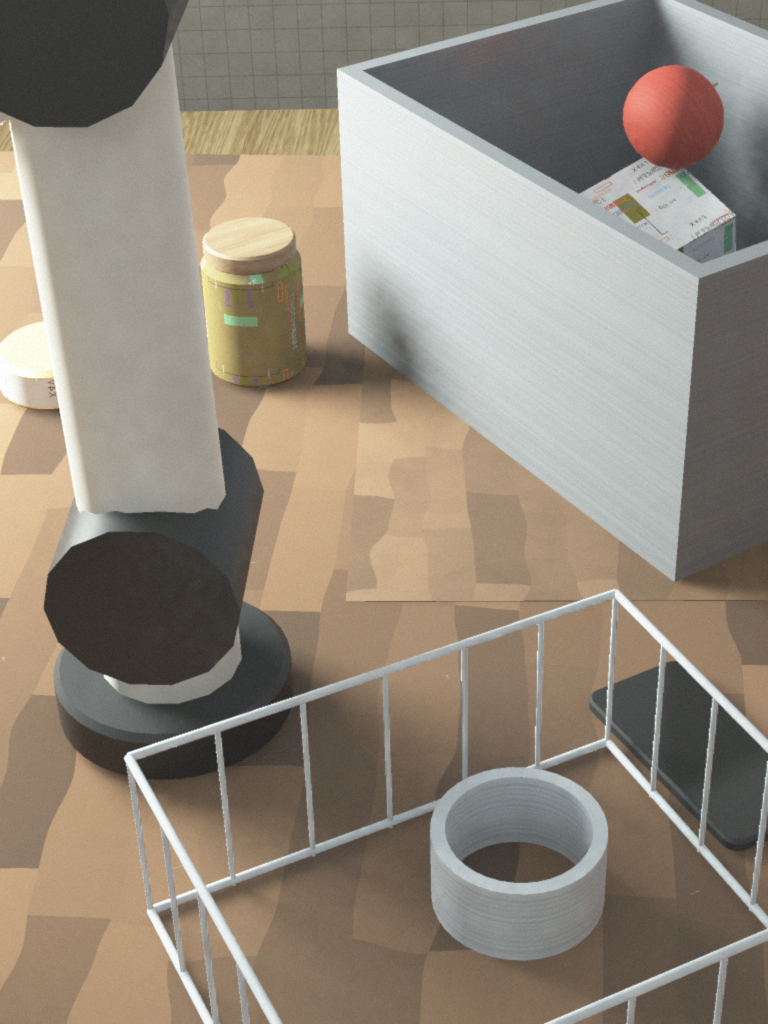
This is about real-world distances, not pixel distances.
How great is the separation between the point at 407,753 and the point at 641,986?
30.9 centimetres

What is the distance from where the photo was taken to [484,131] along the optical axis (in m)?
1.422

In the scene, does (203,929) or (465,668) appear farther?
(465,668)

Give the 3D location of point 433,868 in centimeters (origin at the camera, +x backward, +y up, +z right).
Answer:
(-94.1, -18.3, 2.5)

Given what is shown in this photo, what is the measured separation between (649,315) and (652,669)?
21.4 centimetres

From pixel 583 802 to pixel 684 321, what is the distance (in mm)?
302

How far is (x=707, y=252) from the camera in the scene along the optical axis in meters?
1.357

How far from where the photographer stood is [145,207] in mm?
877

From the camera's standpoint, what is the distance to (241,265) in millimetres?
1333

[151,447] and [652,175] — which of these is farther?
[652,175]

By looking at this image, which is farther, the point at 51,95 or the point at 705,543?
the point at 705,543

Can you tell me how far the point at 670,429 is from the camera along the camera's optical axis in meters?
1.130

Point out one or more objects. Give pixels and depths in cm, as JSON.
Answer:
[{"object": "jar", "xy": [254, 302], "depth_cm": 134.7}]

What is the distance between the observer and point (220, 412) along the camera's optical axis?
4.492 feet

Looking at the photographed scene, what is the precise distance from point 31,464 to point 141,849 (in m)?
0.457

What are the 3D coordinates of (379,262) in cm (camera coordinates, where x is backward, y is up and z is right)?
(-137.8, 18.8, -0.3)

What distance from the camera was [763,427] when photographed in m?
1.156

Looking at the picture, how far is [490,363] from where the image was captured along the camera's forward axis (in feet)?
4.227
